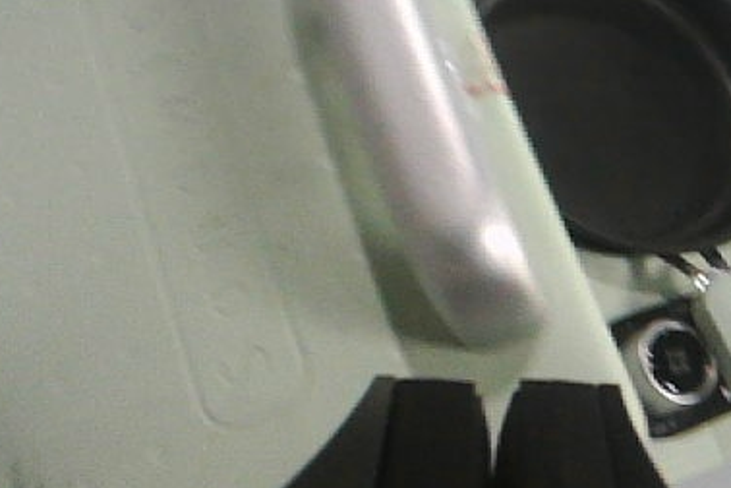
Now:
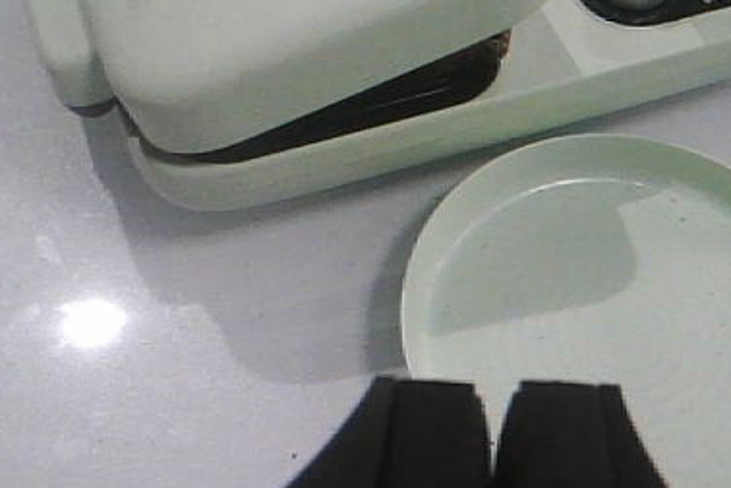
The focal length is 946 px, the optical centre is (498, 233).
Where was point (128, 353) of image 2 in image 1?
out of view
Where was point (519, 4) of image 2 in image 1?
out of view
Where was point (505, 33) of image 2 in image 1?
hidden
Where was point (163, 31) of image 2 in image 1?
out of view
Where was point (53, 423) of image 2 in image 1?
out of view
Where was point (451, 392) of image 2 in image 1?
on the gripper
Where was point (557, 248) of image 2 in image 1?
out of view
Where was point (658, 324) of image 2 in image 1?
out of view
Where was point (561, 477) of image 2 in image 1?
on the gripper
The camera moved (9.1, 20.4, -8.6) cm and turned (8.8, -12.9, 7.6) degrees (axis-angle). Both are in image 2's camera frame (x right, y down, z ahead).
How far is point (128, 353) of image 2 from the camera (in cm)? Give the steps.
Same point in image 1: out of view, so can't triangulate
Depth by eye ≈ 36.4 cm
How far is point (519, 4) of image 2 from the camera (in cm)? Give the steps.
Same point in image 1: out of view, so can't triangulate
Depth by eye ≈ 34.1 cm
